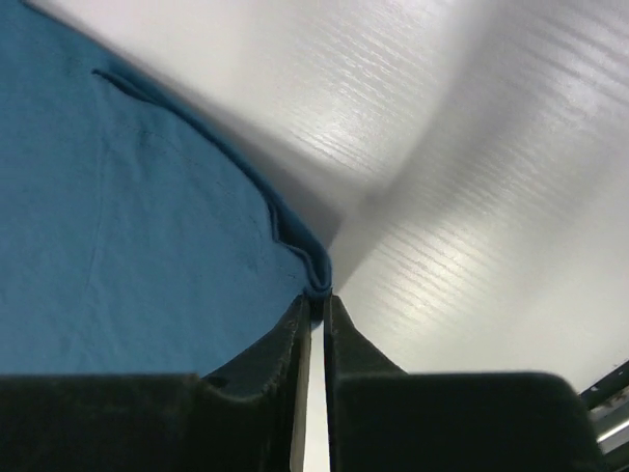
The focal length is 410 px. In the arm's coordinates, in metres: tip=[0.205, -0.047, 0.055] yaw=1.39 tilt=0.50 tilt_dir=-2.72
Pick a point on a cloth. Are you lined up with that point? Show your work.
Cloth: pixel (153, 256)
Spot straight below the gripper: (349, 253)
Offset right in the image ≈ -0.090 m
Offset up in the image ≈ -0.003 m
Image right, in the arm's axes = (cos(yaw), sin(yaw)) = (cos(1.39), sin(1.39)) = (0.180, 0.984)
Image up, in the arm's axes = (-sin(yaw), cos(yaw)) = (-0.984, 0.180)
Move = offset right × image right + offset up × image up = -0.090 × (0.180, 0.984) + (-0.003) × (-0.984, 0.180) = (-0.013, -0.089) m
Goal = tip + move = (0.205, -0.047) + (-0.013, -0.089) = (0.192, -0.136) m
Length of the move = √((-0.013)² + (-0.089)²) = 0.090 m
Lined up (within 0.02 m)? 0.090 ≥ 0.02, so no
